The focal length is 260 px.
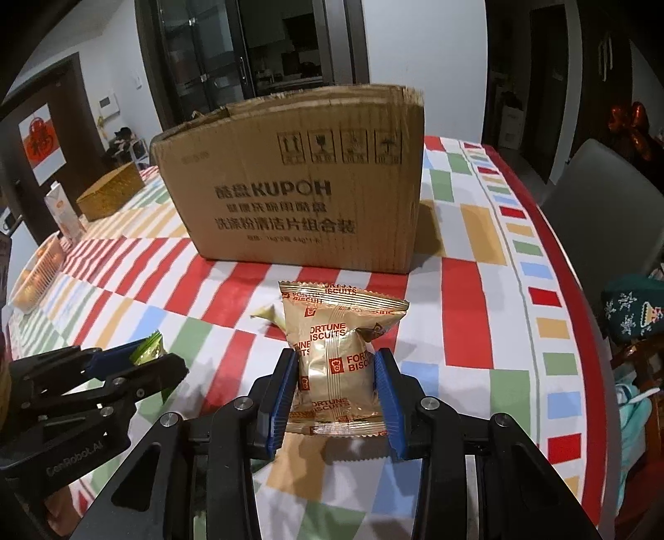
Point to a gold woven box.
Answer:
(110,195)

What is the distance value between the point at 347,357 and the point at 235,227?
0.569 ft

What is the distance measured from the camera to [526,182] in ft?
5.915

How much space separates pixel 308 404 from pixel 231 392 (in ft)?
0.308

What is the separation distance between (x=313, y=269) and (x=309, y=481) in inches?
7.25

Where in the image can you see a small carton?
(62, 216)

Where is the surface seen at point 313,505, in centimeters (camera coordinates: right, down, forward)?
(-1.4, 13.7, 11.6)

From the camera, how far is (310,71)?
2.569 meters

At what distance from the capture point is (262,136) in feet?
0.488

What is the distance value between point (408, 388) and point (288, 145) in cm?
15.8

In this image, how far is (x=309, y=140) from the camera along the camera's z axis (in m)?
0.147

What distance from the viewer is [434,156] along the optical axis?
16.43 inches

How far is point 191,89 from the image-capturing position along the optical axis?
120.4 cm

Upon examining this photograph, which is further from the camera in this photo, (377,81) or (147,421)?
(377,81)

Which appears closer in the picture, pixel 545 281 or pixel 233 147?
pixel 233 147

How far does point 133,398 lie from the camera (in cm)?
9.1

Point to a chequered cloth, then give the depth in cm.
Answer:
(469,316), 19.4 cm

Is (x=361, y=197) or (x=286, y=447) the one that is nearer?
(x=286, y=447)

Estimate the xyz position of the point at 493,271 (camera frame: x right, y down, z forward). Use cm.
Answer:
(15.8, -1.5, 22.2)

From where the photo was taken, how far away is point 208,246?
0.254 metres

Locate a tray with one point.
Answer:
[37,274]
